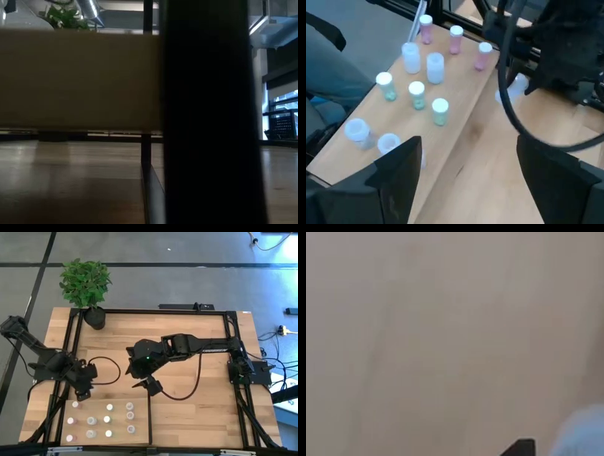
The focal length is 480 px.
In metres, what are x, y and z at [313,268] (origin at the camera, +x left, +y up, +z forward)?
(0.059, 0.032, 0.232)

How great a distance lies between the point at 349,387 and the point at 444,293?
0.06 metres

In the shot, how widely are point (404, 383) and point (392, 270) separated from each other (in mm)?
51

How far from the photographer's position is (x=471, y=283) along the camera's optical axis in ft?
0.74

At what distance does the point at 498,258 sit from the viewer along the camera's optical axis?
0.23 metres

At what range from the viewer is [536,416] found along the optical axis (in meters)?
0.23

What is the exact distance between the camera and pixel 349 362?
0.757ft

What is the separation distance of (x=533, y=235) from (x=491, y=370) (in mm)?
66

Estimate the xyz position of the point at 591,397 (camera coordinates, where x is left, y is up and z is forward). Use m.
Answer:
(-0.065, -0.025, 0.223)

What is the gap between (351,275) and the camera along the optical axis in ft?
0.76

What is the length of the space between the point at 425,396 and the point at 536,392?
5.1 cm

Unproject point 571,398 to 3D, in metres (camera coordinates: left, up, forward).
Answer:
(-0.056, -0.026, 0.223)

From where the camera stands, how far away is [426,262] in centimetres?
22.9

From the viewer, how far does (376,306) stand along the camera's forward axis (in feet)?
0.76

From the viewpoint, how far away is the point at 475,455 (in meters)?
0.23

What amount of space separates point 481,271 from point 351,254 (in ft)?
0.19

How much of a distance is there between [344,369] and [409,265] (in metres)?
0.06

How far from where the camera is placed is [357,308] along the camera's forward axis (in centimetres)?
23.1
